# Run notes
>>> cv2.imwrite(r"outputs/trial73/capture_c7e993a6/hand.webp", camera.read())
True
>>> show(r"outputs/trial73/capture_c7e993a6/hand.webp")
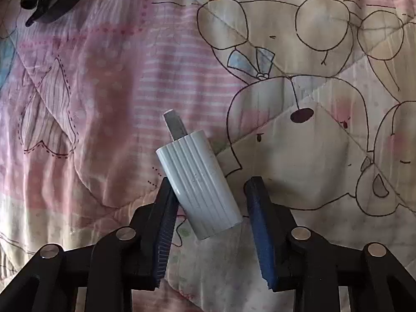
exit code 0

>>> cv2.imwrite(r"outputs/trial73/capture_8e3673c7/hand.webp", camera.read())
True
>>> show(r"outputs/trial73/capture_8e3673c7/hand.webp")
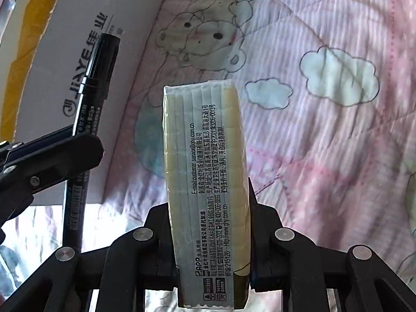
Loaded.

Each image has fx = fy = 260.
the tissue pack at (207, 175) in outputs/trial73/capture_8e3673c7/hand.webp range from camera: 3 inches
